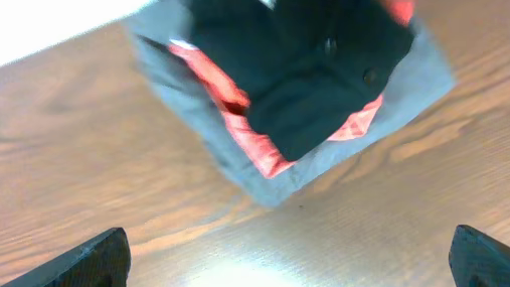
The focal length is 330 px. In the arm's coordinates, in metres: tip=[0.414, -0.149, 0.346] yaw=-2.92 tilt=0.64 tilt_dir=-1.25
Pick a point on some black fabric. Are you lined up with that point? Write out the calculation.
Black fabric: at (297, 50)
Where the gripper would land if lowered straight down: (306, 213)
Offset right in the picture ≈ -0.006 m
Offset up in the picture ≈ 0.148 m
Picture right, in the arm's axes = (cos(yaw), sin(yaw)) = (cos(-2.92), sin(-2.92)) = (-0.976, -0.220)
Picture up, in the arm's axes = (-sin(yaw), cos(yaw)) = (0.220, -0.976)
Move = offset right * picture right + offset up * picture up = -0.006 * (-0.976, -0.220) + 0.148 * (0.220, -0.976) = (0.038, -0.143) m
Goal = tip + move = (0.414, -0.149) + (0.038, -0.143) = (0.452, -0.292) m
Length of the move = sqrt(0.038^2 + (-0.143)^2) = 0.148 m
Lined up (within 0.02 m)? 0.148 >= 0.02, so no
